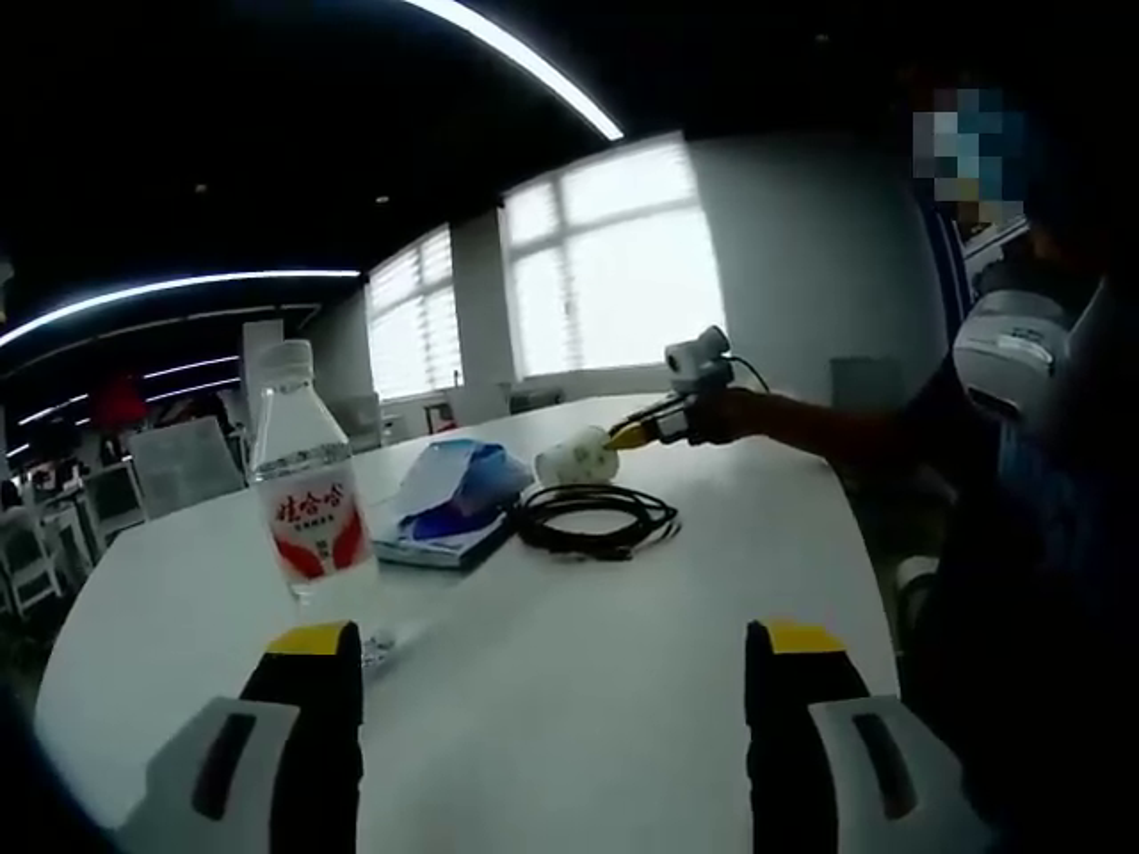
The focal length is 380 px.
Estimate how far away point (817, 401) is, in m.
1.96
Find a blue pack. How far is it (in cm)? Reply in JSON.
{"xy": [454, 490], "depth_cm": 33.0}
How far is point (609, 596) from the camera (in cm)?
22.7
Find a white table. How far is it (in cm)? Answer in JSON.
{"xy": [588, 712], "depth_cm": 13.5}
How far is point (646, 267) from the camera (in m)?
2.44
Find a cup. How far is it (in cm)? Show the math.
Location: (575, 463)
Edges: (534, 458), (615, 453)
Size in the image = √((615 − 534)² + (458 − 453)²) = 81 px
Physical size ≈ 9.9 cm
Depth = focal length × physical size ÷ size in the image = 380 × 9.9 ÷ 81 = 46.4 cm
